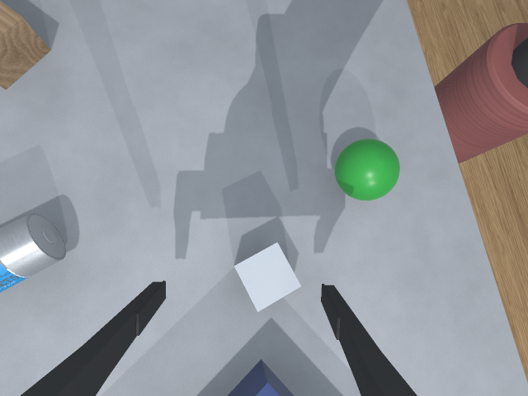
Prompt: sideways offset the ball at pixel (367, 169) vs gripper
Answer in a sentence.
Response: In the left-right direction, the ball at pixel (367, 169) is displaced from the claw by 76 millimeters to the right.

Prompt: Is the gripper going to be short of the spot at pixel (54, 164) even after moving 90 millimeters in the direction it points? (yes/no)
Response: no

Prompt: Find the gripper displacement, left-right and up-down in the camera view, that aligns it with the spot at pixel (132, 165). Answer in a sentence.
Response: For the TCP to aim directly at the spot at pixel (132, 165), the required in-plane correction is 83 millimeters to the left and 69 millimeters up.

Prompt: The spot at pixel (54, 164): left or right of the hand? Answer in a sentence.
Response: The spot at pixel (54, 164) lies to the gripper's left.

